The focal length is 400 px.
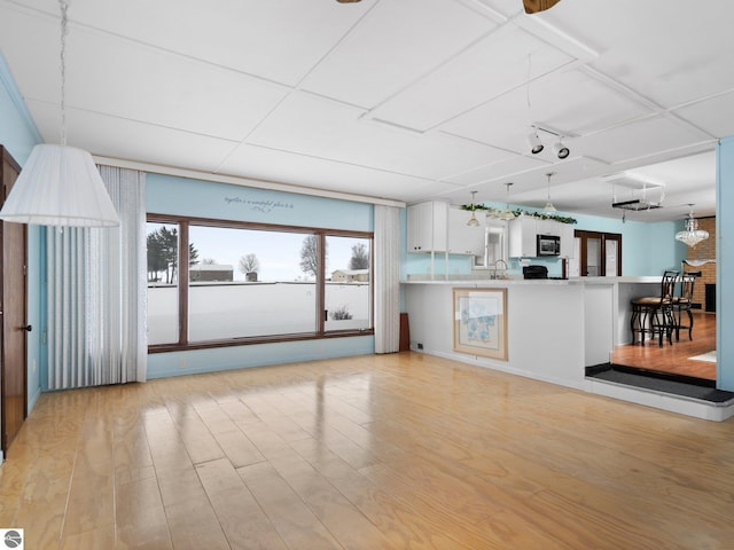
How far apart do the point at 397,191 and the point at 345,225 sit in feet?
3.28

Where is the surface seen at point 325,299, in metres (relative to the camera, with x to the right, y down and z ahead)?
(-0.67, 0.40, 6.40)

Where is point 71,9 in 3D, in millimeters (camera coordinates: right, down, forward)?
(-1571, -1412, 2117)

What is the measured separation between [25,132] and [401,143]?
3.45 m

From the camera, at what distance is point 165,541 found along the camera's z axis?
1.89 metres

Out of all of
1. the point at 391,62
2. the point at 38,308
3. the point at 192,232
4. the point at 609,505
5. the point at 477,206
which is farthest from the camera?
the point at 477,206

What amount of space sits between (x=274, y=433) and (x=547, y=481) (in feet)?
6.63

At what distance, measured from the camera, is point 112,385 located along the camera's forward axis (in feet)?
15.3

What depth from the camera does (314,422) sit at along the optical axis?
11.5 ft

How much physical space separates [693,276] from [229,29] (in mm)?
8315

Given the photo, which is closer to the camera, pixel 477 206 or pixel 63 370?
pixel 63 370

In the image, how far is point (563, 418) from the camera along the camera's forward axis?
360 cm

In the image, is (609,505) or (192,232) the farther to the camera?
(192,232)

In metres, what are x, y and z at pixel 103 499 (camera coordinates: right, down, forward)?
(-1.50, 1.28, 2.27)

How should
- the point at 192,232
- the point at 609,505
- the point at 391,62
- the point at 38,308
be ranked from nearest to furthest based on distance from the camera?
the point at 609,505
the point at 391,62
the point at 38,308
the point at 192,232

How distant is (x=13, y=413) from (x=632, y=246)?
12202 mm

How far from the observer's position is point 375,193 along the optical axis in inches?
252

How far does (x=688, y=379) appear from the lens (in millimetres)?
4227

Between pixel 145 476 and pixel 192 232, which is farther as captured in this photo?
pixel 192 232

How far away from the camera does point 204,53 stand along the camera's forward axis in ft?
8.25

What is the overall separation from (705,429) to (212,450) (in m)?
4.00

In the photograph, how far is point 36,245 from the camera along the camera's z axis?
165 inches

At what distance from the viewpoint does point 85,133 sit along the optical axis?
12.7ft
